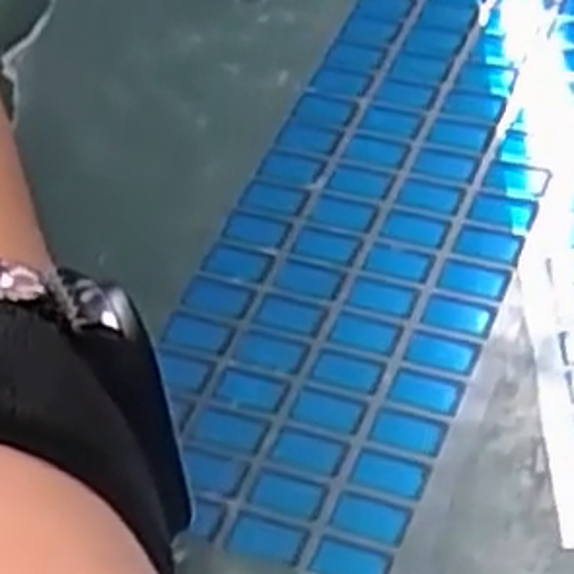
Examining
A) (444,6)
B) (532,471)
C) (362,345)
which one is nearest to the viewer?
(532,471)

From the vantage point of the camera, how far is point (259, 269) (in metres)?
0.27

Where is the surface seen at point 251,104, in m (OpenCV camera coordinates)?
(-0.008, -0.043, 0.299)

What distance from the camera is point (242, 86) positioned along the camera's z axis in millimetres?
303

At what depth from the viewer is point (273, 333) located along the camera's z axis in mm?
257

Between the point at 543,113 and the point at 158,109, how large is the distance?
91mm

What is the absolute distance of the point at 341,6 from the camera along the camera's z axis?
317 mm

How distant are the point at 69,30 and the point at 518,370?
0.516 feet

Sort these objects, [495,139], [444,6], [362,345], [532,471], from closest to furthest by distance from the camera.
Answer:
[532,471]
[362,345]
[495,139]
[444,6]

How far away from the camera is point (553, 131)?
278mm

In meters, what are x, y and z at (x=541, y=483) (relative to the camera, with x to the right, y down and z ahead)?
(0.046, 0.035, 0.224)

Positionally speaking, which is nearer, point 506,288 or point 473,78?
point 506,288

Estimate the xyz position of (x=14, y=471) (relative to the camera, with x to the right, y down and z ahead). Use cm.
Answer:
(-3.2, 2.2, 15.5)

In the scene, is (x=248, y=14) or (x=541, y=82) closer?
(x=541, y=82)

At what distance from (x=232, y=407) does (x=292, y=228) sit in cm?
4.6

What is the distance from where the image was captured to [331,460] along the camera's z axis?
0.24 m

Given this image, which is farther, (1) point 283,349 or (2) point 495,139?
(2) point 495,139

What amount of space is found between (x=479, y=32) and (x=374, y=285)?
80 mm

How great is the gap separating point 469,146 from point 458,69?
0.03m

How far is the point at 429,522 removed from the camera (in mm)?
224

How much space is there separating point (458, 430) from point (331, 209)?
0.06 m

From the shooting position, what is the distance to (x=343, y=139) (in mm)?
285

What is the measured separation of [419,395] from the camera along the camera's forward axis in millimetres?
241
